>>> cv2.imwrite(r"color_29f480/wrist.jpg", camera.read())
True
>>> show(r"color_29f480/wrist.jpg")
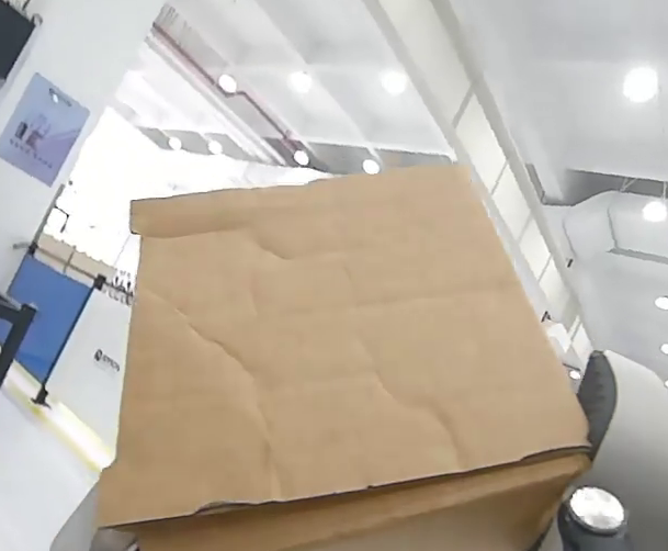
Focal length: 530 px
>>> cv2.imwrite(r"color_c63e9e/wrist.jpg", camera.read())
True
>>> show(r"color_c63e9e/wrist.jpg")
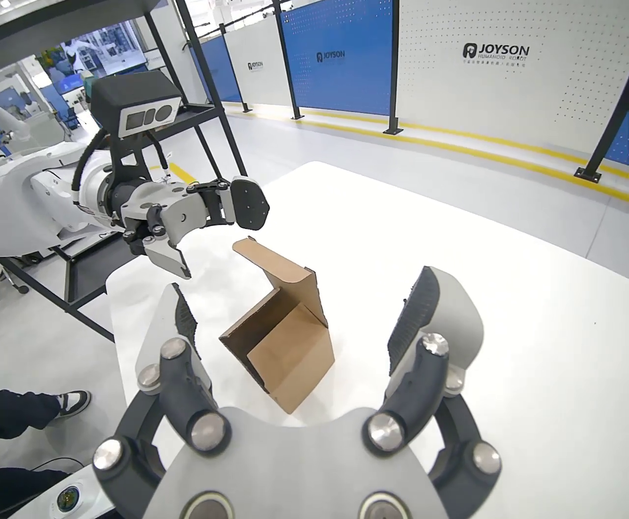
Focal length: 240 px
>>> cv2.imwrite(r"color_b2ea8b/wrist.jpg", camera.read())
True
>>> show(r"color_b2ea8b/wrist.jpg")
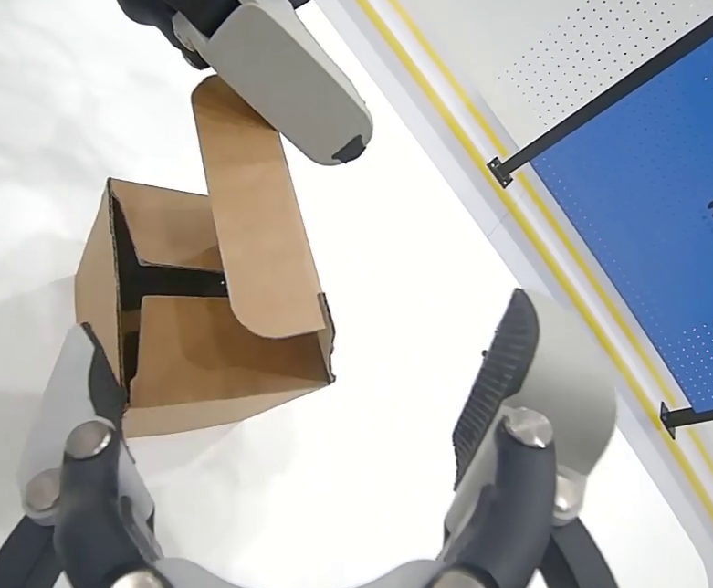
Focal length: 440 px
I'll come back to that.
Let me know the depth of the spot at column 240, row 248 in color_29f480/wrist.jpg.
12.1 centimetres
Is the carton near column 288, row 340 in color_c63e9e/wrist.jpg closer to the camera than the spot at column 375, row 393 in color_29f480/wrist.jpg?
no
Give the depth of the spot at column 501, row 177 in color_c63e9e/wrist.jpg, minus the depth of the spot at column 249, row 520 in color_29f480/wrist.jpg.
140.4 centimetres
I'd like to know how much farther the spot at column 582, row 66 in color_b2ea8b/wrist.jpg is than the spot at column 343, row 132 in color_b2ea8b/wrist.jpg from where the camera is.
166.7 centimetres
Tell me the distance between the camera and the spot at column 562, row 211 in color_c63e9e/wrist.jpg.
119.7 centimetres
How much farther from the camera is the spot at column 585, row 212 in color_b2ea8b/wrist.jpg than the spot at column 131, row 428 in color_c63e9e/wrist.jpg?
186.1 centimetres
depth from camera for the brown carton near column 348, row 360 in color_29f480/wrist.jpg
9.9 centimetres
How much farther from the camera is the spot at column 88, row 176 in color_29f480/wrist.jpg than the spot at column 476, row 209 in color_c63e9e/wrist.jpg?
415.9 centimetres
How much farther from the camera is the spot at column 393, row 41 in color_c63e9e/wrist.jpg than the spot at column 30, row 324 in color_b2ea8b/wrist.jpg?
174.7 centimetres
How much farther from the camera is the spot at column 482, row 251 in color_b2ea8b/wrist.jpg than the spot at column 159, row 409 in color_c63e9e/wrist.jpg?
38.5 centimetres
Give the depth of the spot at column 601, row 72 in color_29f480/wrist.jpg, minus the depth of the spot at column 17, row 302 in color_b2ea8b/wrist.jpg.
309.5 centimetres
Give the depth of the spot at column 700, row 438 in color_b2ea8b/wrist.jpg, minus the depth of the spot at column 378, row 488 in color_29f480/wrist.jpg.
201.3 centimetres
